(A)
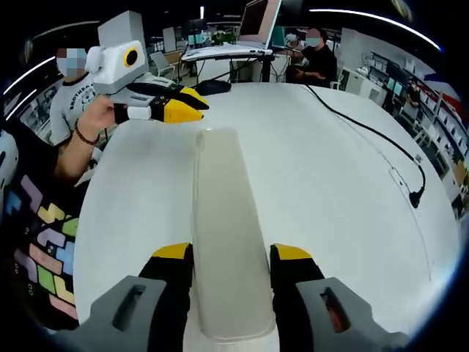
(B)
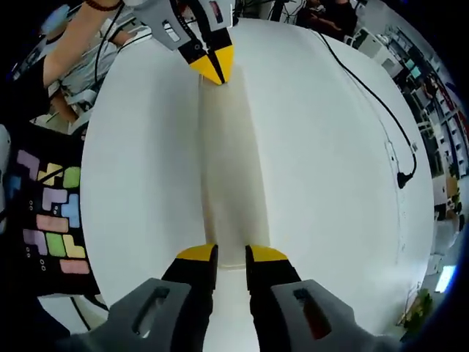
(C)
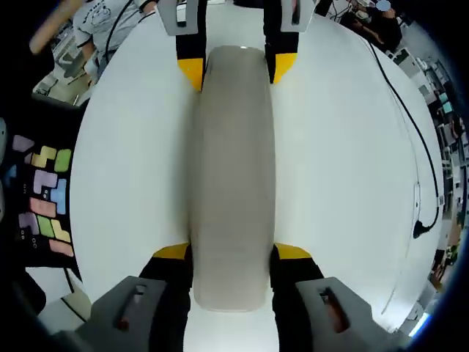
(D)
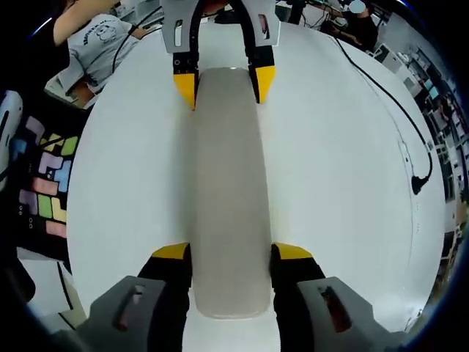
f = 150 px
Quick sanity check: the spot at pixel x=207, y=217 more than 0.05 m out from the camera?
yes
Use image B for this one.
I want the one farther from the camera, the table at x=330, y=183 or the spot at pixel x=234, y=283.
the table at x=330, y=183
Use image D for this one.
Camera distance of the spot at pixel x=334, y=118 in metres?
0.161 m
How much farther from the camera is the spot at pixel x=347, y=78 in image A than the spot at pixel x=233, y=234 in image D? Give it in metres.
1.804 m
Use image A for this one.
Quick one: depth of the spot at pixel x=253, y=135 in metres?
0.249 m
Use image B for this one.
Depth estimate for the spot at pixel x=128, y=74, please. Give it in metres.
0.197 m
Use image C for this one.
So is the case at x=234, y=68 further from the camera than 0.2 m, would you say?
no
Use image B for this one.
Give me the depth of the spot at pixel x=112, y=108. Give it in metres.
0.179 m
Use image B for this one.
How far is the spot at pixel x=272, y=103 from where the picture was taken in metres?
0.194 m
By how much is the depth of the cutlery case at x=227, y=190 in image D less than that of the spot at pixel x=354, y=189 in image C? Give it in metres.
0.023 m
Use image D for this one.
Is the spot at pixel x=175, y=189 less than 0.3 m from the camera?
yes
